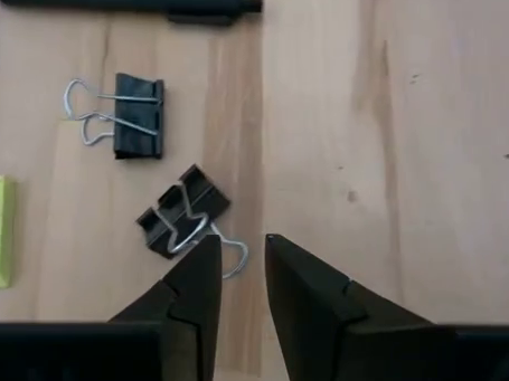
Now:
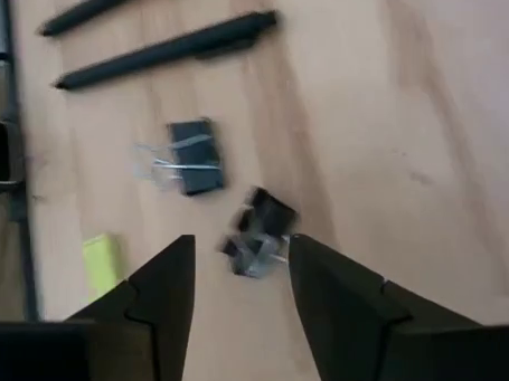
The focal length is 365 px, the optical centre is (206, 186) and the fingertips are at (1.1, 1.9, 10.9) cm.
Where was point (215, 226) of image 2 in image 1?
[140, 197]
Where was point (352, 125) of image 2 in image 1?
[304, 131]
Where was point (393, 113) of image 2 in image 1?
[343, 131]
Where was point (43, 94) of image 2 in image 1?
out of view
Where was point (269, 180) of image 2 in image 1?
[208, 163]
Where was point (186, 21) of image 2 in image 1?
out of view
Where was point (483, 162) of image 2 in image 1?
[407, 196]
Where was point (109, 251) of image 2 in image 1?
[3, 198]
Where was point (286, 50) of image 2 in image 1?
[261, 41]
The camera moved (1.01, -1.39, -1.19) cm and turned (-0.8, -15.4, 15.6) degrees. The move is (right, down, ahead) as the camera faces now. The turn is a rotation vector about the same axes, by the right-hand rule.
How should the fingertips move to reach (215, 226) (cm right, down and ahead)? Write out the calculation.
Same point in image 1: (140, 197)
Lens distortion: small
Without the rotation = (140, 197) rotated by (0.8, 15.4, -15.6) degrees = (242, 196)
Parallax in y = 196 − 226 = -30 px
Pixels from centre = 196 − 186 = 10 px
Depth = (focal length × move down − pixels from centre × move ahead) / parallax = (365 × (-1.39) − 10 × (-1.19)) / (-30) = (-507.35 − (-11.9)) / (-30) = -495.45 / (-30) = 16.5 cm
Right of the camera = (x − centre x) × depth / focal length = (215 − 206) × 16.5 / 365 = 0.4 cm
Down from the camera = (y − centre y) × depth / focal length = (226 − 186) × 16.5 / 365 = 1.8 cm
Offset = (right, down, depth) − fingertips = (0.4, 1.8, 16.5) − (1.1, 1.9, 10.9) = (-0.7, -0.1, 5.6) cm
Between the fingers? no
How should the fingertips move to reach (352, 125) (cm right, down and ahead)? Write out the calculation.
Same point in image 1: (304, 131)
Lens distortion: small
Without the rotation = (304, 131) rotated by (0.8, 15.4, -15.6) degrees = (397, 78)
Parallax in y = 78 − 125 = -47 px
Pixels from centre = 78 − 186 = -108 px
Depth = (focal length × move down − pixels from centre × move ahead) / parallax = (365 × (-1.39) − (-108) × (-1.19)) / (-47) = (-507.35 − 128.52) / (-47) = -635.87 / (-47) = 13.5 cm
Right of the camera = (x − centre x) × depth / focal length = (352 − 206) × 13.5 / 365 = 5.4 cm
Down from the camera = (y − centre y) × depth / focal length = (125 − 186) × 13.5 / 365 = -2.3 cm
Offset = (right, down, depth) − fingertips = (5.4, -2.3, 13.5) − (1.1, 1.9, 10.9) = (4.3, -4.2, 2.6) cm
Between the fingers? no
